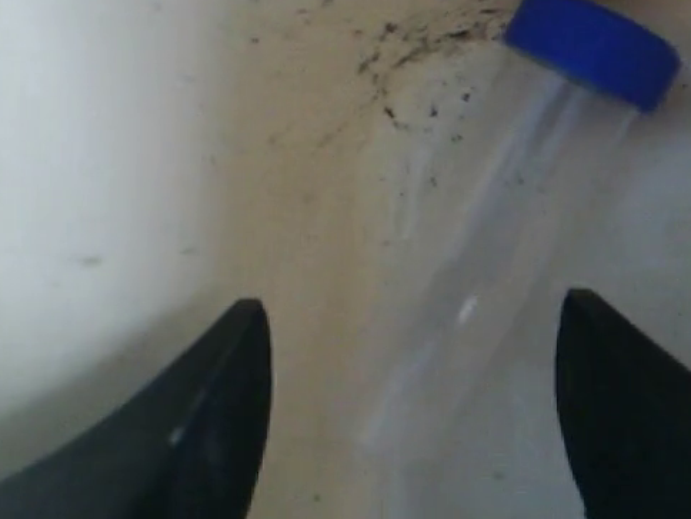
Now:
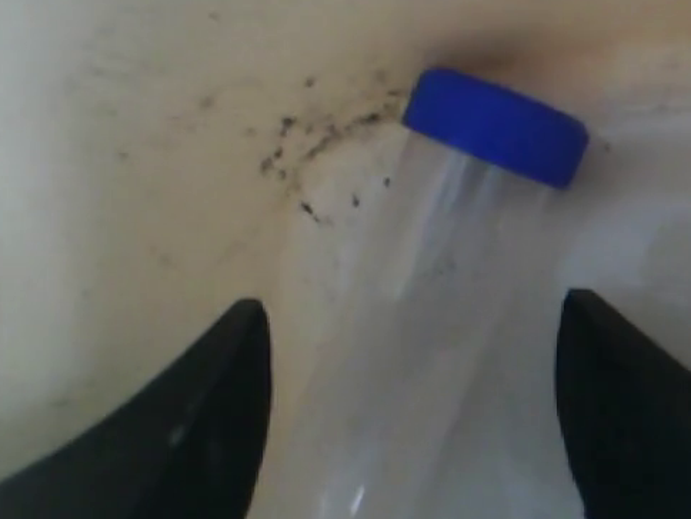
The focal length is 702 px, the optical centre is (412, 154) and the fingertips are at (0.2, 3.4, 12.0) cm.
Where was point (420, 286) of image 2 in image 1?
[491, 198]
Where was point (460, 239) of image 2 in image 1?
[536, 157]
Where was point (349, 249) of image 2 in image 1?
[422, 155]
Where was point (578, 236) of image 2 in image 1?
[647, 170]
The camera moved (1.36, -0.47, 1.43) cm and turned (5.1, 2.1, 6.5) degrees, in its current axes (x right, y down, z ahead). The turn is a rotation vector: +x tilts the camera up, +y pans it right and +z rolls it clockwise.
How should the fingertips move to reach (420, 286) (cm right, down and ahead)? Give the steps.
Match in image 1: (491, 198)
Lens distortion: small
Without the rotation = (491, 198) rotated by (-5.1, -2.1, -6.5) degrees = (474, 253)
Disparity in x = 474 - 420 = 54 px
Pixels from centre = 474 - 412 = 62 px
Depth = (focal length * move right - pixels from centre * move ahead) / disparity = (702 * 1.36 - 62 * 1.43) / 54 = (954.72 - 88.66) / 54 = 866.06 / 54 = 16.0 cm
Right of the camera = (x - centre x) * depth / focal length = (420 - 412) * 16.0 / 702 = 0.2 cm
Down from the camera = (y - centre y) * depth / focal length = (286 - 154) * 16.0 / 702 = 3.0 cm
From the fingertips = (right, down, depth) - fingertips = (0.2, 3.0, 16.0) - (0.2, 3.4, 12.0) = (0.0, -0.4, 4.0) cm
If I closed now, would that point be between the fingertips? no
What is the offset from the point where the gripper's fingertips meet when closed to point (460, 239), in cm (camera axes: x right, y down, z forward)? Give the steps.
Match in image 1: (536, 157)
Lens distortion: small
Without the rotation = (536, 157) rotated by (-5.1, -2.1, -6.5) degrees = (513, 207)
Disparity in x = 513 - 460 = 53 px
Pixels from centre = 513 - 412 = 101 px
Depth = (focal length * move right - pixels from centre * move ahead) / disparity = (702 * 1.36 - 101 * 1.43) / 53 = (954.72 - 144.43) / 53 = 810.29 / 53 = 15.3 cm
Right of the camera = (x - centre x) * depth / focal length = (460 - 412) * 15.3 / 702 = 1.0 cm
Down from the camera = (y - centre y) * depth / focal length = (239 - 154) * 15.3 / 702 = 1.9 cm
From the fingertips = (right, down, depth) - fingertips = (1.0, 1.9, 15.3) - (0.2, 3.4, 12.0) = (0.8, -1.5, 3.3) cm
If I closed now, would that point be between the fingertips? no
